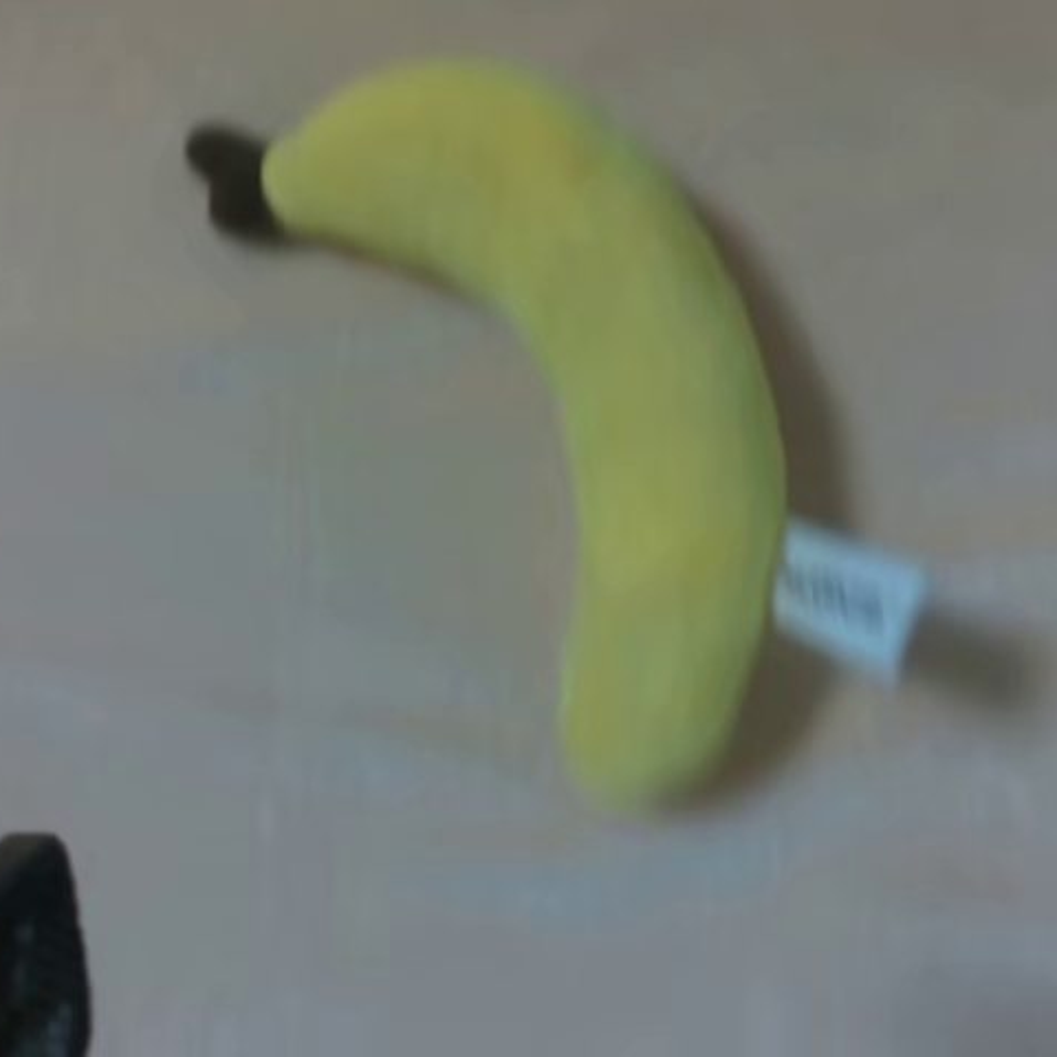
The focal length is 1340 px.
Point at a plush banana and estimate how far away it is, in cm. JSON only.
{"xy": [470, 175], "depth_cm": 31.4}
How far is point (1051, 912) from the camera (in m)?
0.309
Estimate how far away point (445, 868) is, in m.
0.321
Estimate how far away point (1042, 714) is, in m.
0.311
